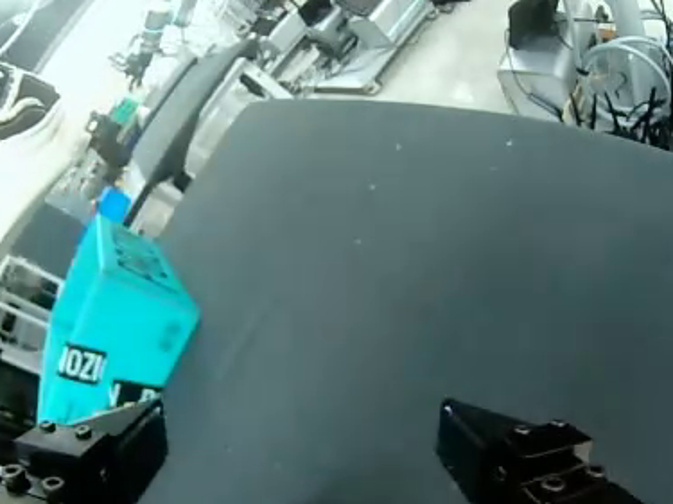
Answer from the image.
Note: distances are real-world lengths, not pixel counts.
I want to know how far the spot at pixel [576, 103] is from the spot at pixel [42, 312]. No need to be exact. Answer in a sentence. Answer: The actual distance between the spot at pixel [576, 103] and the spot at pixel [42, 312] is close to 435 centimeters.
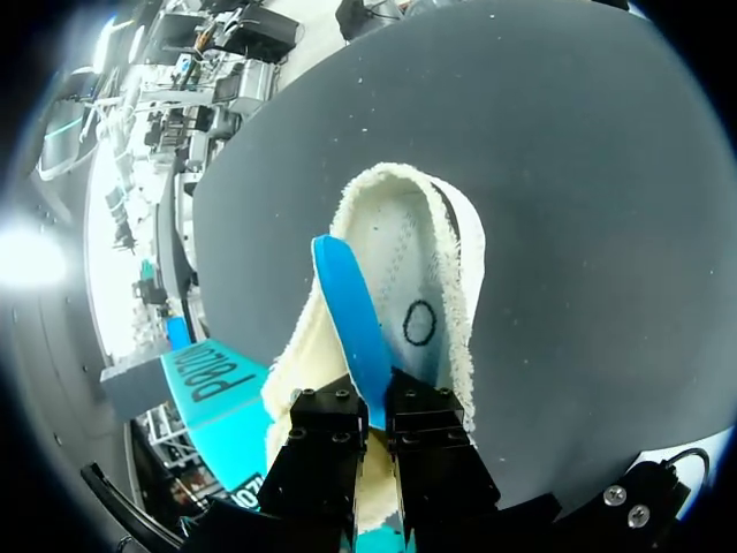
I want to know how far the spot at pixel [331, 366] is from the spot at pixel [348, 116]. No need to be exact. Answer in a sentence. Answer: The actual distance between the spot at pixel [331, 366] and the spot at pixel [348, 116] is close to 18 centimeters.
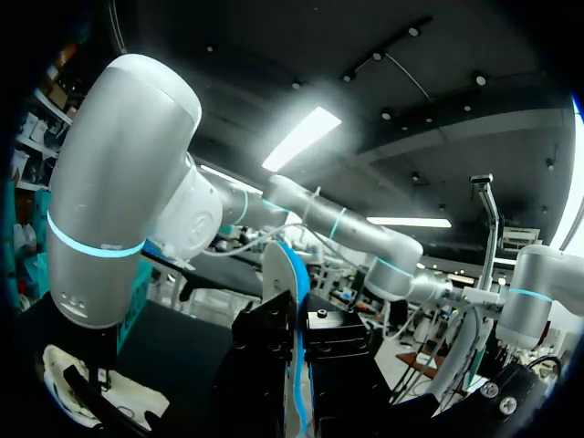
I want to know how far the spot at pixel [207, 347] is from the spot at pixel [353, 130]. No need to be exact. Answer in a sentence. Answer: The actual distance between the spot at pixel [207, 347] and the spot at pixel [353, 130] is close to 282 centimeters.
